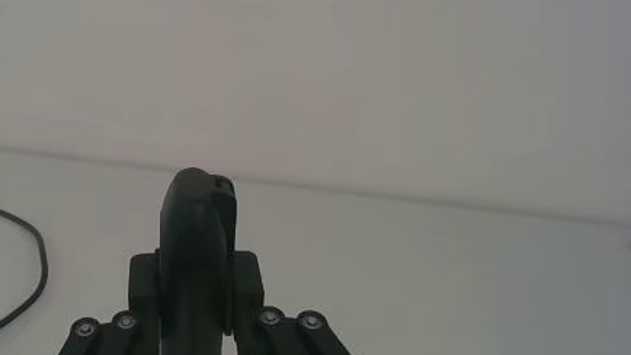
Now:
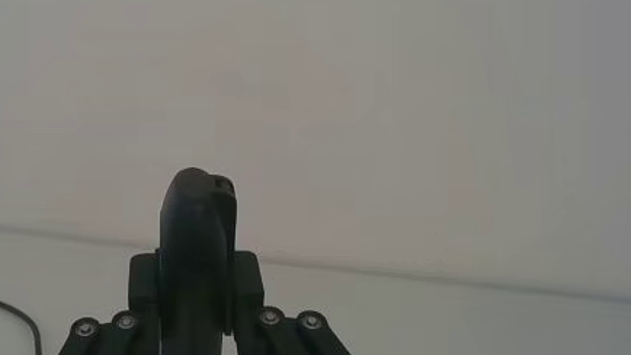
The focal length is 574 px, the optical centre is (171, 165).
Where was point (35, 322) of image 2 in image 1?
[39, 231]
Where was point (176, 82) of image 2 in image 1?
[180, 7]
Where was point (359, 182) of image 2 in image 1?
[353, 113]
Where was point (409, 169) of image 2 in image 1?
[401, 101]
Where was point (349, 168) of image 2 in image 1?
[344, 98]
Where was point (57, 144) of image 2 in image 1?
[59, 68]
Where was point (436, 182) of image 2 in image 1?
[427, 115]
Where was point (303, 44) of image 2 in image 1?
out of view
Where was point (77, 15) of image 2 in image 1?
out of view
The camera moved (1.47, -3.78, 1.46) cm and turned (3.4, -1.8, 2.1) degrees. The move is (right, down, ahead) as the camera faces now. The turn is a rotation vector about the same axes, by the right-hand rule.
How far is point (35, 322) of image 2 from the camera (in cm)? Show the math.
In image 1: (39, 231)
Lens distortion: small
Without the rotation = (39, 231) rotated by (-3.4, 1.8, -2.1) degrees = (60, 270)
Parallax in y = 270 - 322 = -52 px
Pixels from centre = 270 - 165 = 105 px
Depth = (focal length * move down - pixels from centre * move ahead) / parallax = (574 * (-3.78) - 105 * 1.46) / (-52) = (-2169.72 - 153.3) / (-52) = -2323.02 / (-52) = 44.7 cm
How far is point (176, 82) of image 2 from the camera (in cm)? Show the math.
In image 1: (180, 7)
Lens distortion: small
Without the rotation = (180, 7) rotated by (-3.4, 1.8, -2.1) degrees = (193, 42)
Parallax in y = 42 - 82 = -40 px
Pixels from centre = 42 - 165 = -123 px
Depth = (focal length * move down - pixels from centre * move ahead) / parallax = (574 * (-3.78) - (-123) * 1.46) / (-40) = (-2169.72 - (-179.58)) / (-40) = -1990.14 / (-40) = 49.8 cm
